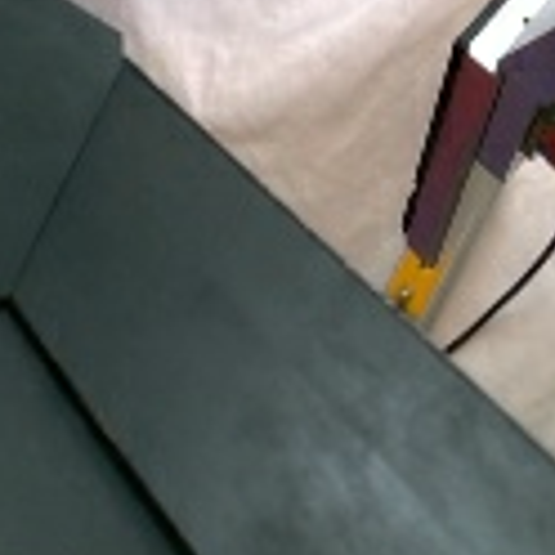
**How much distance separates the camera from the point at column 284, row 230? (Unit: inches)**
Its depth is about 21.9 in.

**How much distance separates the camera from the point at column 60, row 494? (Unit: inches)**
Its depth is about 16.0 in.

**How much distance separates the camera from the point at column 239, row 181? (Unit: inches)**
Its depth is about 22.8 in.

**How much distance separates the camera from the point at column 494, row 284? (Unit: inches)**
Its depth is about 23.5 in.

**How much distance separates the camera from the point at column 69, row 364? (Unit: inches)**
Its depth is about 19.0 in.

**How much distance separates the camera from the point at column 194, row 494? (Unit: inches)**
Its depth is about 17.5 in.

